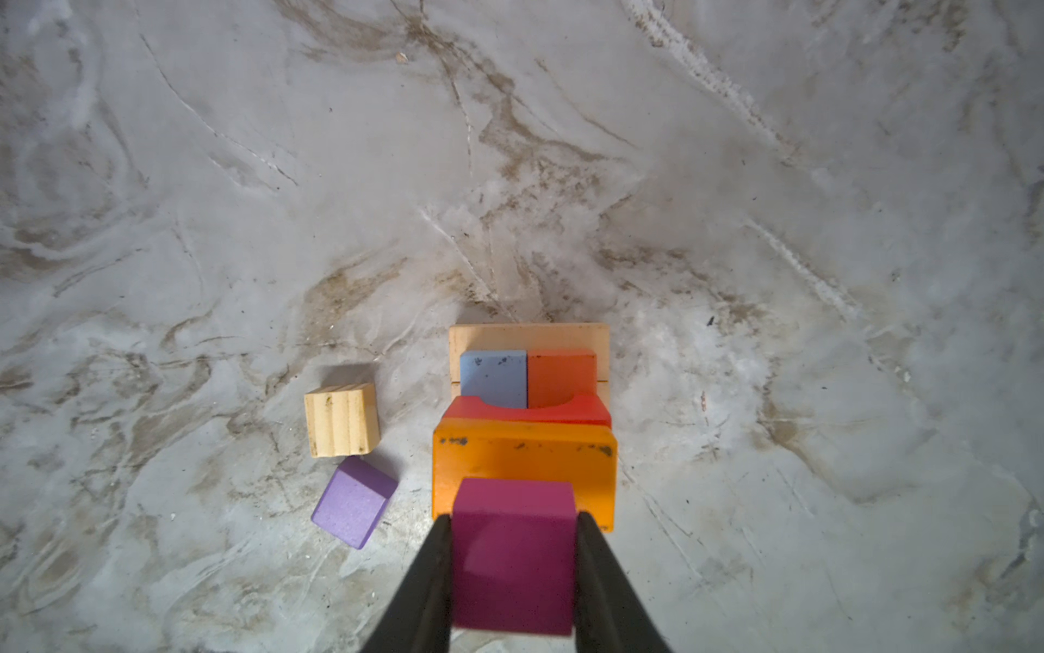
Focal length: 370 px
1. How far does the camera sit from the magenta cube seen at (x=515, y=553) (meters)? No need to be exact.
0.09 meters.
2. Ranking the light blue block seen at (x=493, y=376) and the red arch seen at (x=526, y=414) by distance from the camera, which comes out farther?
The light blue block.
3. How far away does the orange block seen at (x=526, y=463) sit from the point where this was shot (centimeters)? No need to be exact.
11 centimeters.
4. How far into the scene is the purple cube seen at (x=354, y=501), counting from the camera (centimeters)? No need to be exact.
18 centimeters.
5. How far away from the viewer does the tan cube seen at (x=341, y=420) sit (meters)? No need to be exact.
0.18 meters.
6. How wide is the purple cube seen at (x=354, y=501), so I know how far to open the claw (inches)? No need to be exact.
1 inch.
